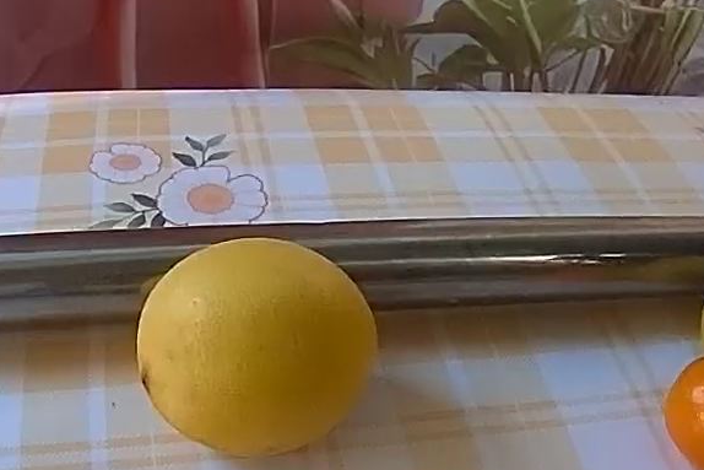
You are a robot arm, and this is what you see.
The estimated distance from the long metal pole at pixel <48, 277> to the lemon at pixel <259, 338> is 3.0 in.
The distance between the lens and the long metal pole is 9.6 in.
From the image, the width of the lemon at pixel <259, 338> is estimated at 2.4 in.
